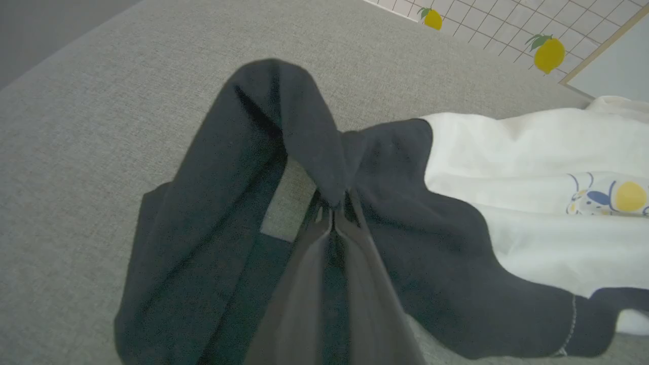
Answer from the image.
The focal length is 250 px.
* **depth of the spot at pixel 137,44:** 22.0 cm
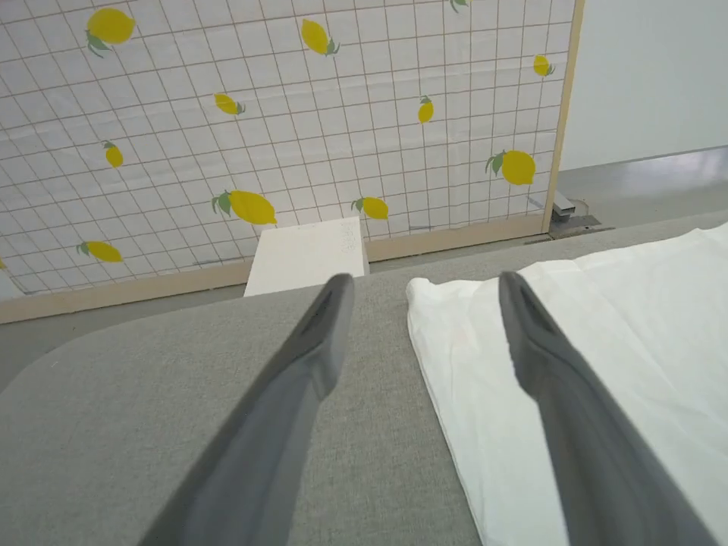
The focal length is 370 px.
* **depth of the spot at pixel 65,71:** 64.7 cm
